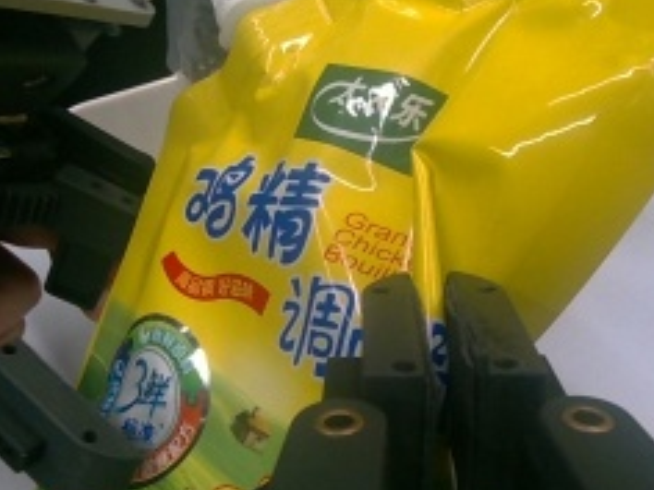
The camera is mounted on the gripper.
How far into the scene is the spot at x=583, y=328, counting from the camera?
~12.4 in
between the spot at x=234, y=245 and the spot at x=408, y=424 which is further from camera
The spot at x=234, y=245
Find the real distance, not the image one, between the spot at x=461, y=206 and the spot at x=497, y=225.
~0.3 in
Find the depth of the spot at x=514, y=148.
~3.7 in
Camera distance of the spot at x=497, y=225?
~3.8 in
